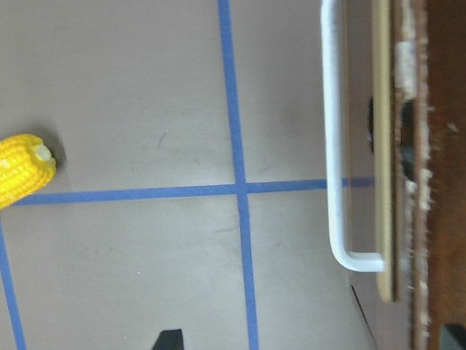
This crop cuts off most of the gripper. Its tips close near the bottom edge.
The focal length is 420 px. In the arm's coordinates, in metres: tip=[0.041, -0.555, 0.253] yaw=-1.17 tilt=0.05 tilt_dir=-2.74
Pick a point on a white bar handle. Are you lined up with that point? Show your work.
White bar handle: at (353, 260)
Going straight down, the gripper lands at: (290, 204)
Gap right in the picture ≈ 0.032 m
Gap up in the picture ≈ -0.003 m
Picture right, in the arm's axes = (cos(yaw), sin(yaw)) = (cos(-1.17), sin(-1.17)) = (0.390, -0.921)
Picture up, in the arm's axes = (-sin(yaw), cos(yaw)) = (0.921, 0.390)
Move = gap right × picture right + gap up × picture up = 0.032 × (0.390, -0.921) + (-0.003) × (0.921, 0.390) = (0.010, -0.031) m
Target = tip + move = (0.041, -0.555) + (0.010, -0.031) = (0.051, -0.586) m
Distance to move = √(0.010² + (-0.031)²) = 0.033 m
Lined up (within 0.02 m)? 0.033 ≥ 0.02, so no
